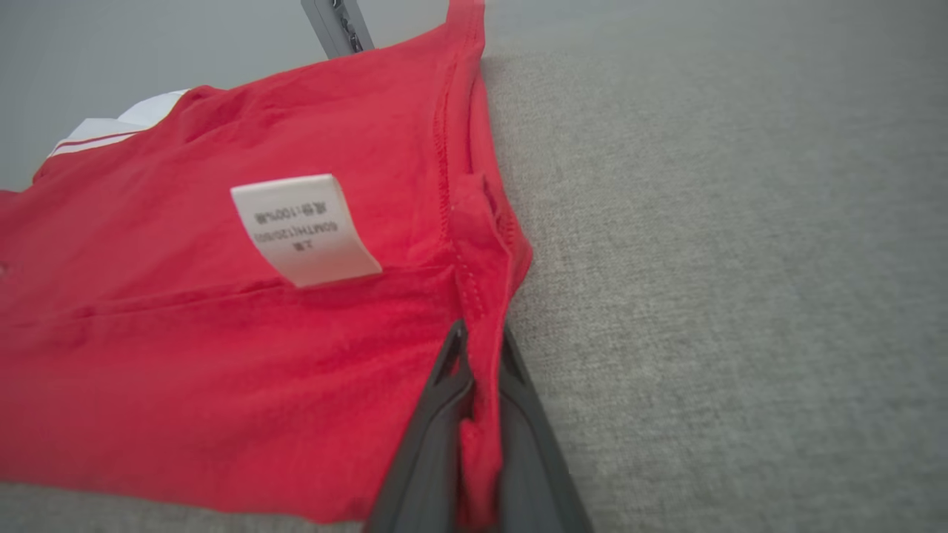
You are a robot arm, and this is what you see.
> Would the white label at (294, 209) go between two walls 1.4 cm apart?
no
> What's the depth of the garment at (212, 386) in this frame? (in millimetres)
97 mm
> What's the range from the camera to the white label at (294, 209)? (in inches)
3 in
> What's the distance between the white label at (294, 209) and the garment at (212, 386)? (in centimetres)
5 cm
